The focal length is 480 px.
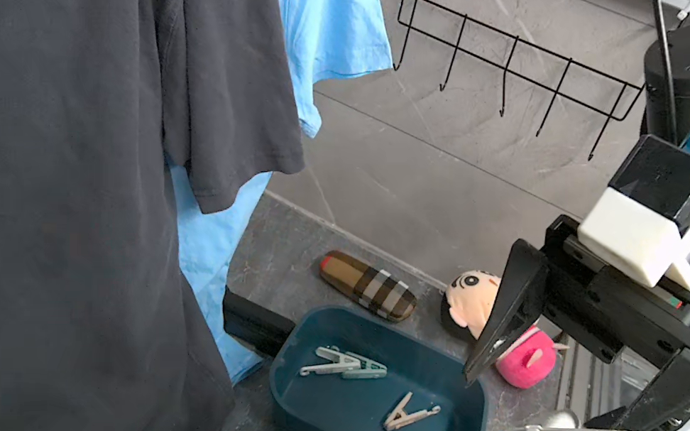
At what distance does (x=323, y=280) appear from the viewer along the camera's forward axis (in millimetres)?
735

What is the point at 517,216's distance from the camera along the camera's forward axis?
29.34 inches

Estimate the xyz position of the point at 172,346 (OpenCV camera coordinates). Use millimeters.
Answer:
(-166, 122, 475)

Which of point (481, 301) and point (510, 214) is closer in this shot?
point (481, 301)

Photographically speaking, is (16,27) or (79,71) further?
(79,71)

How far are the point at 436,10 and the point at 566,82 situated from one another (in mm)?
201

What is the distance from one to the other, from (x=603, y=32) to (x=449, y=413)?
0.491 m

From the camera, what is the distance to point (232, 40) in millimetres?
374

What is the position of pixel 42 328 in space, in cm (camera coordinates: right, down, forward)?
(-23.7, 8.5, 39.4)

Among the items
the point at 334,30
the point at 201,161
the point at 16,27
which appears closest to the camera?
the point at 16,27

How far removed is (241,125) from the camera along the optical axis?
41.4cm

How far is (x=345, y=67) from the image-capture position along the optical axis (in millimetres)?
506

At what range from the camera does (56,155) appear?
34.3 centimetres

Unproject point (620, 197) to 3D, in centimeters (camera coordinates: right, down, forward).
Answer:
(10.9, -0.7, 18.0)

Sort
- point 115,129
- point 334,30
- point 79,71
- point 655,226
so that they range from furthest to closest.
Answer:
point 334,30, point 115,129, point 79,71, point 655,226

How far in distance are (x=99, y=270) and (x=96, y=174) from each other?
0.077m

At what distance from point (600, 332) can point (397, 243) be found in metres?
0.628

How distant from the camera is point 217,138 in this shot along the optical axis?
39.8cm

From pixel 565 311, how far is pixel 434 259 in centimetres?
59.0

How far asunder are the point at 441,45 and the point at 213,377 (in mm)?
517

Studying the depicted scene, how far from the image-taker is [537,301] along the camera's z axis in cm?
27.3

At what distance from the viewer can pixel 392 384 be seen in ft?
1.976

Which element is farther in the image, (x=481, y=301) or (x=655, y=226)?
(x=481, y=301)
